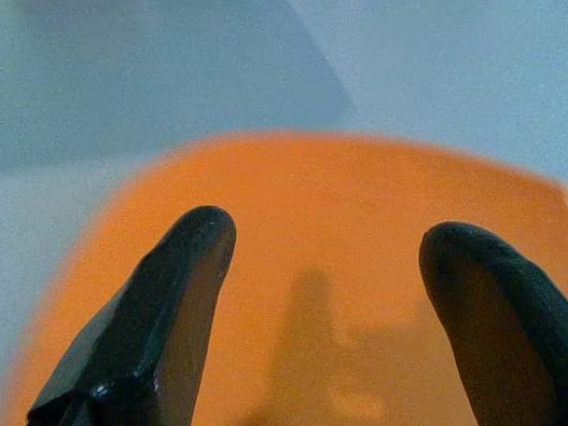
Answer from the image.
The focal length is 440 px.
Prompt: Compute the depth of the spot at [376, 418] in camera coordinates.
(a) 9.5 cm
(b) 13.6 cm
(c) 19.6 cm
(d) 28.3 cm
Response: b

Prompt: Compute the depth of the spot at [189, 230] in camera coordinates.
(a) 30.7 cm
(b) 9.0 cm
(c) 16.7 cm
Response: b

Prompt: Next, the distance between the spot at [202, 329] and the spot at [486, 286].
(a) 5.2 cm
(b) 1.8 cm
(c) 3.0 cm
Response: a

Prompt: camera to the spot at [202, 329] distance pls
(a) 8.1 cm
(b) 5.3 cm
(c) 3.5 cm
Response: a

Prompt: Quick check: how far is the spot at [189, 230] from the spot at [197, 353]?
(a) 1.2 cm
(b) 2.5 cm
Response: b

Prompt: Compute the depth of the spot at [331, 92] in camera coordinates.
(a) 13.2 cm
(b) 32.0 cm
(c) 20.6 cm
(d) 49.9 cm
Response: b

